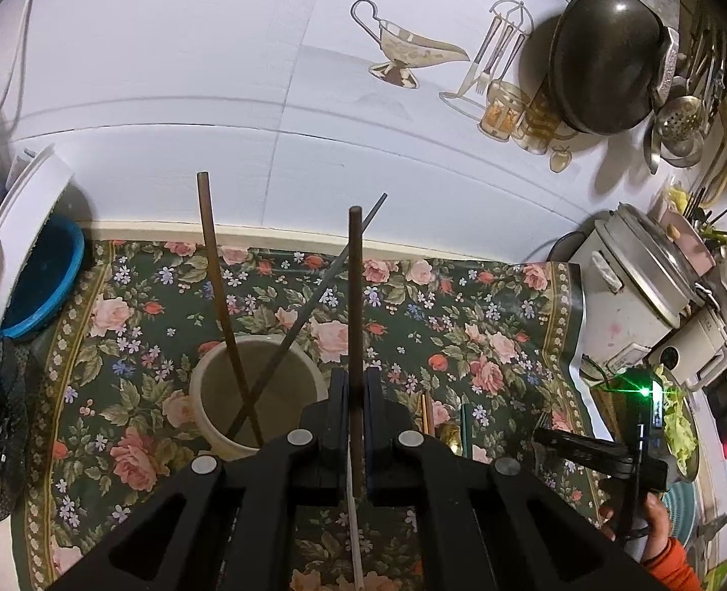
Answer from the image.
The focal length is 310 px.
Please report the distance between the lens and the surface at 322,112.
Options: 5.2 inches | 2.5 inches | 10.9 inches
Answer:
10.9 inches
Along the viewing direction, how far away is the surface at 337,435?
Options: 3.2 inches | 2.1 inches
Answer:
3.2 inches
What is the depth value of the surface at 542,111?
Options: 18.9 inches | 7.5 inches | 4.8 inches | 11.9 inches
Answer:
11.9 inches
